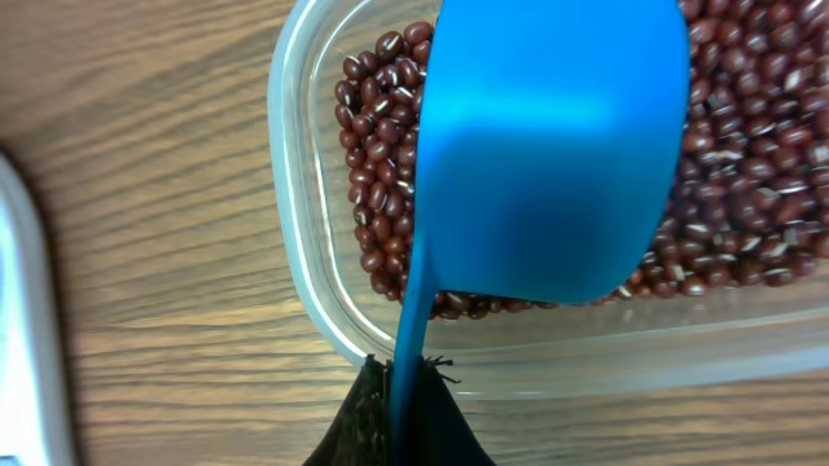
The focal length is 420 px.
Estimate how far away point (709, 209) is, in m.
0.117
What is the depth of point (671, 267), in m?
0.122
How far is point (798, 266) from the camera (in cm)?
11.1
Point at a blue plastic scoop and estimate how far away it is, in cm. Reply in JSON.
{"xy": [551, 154], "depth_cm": 8.0}
